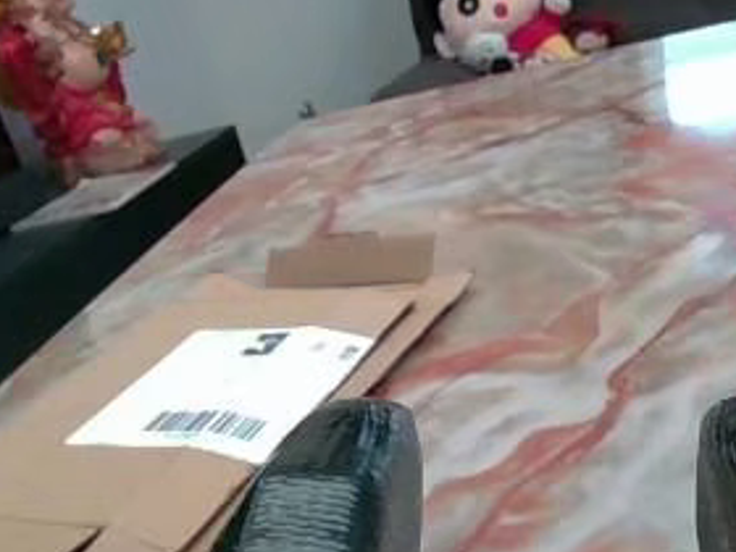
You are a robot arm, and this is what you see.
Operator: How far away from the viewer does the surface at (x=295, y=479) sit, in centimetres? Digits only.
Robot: 7.4
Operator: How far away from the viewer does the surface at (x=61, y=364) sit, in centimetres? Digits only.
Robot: 60.5
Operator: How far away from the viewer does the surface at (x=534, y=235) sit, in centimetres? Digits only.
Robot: 59.0
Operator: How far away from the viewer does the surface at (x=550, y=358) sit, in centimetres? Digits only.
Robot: 43.1
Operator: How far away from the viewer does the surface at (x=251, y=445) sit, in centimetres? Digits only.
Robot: 40.9
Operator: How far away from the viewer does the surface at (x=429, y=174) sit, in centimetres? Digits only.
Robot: 79.7
